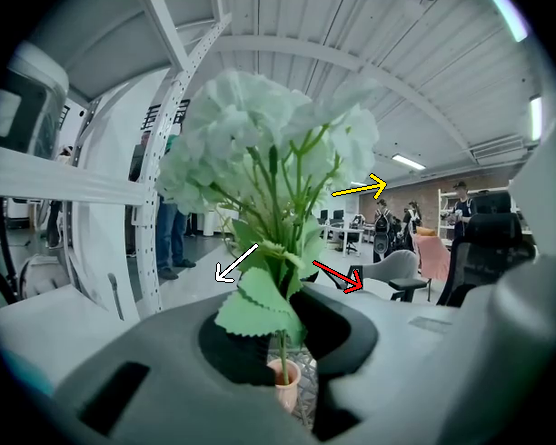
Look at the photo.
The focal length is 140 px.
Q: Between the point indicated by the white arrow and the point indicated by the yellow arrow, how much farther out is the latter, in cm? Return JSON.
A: {"result_cm": 272}
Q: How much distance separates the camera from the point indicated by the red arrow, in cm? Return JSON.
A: {"result_cm": 101}
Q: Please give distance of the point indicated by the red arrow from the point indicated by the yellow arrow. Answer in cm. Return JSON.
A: {"result_cm": 536}
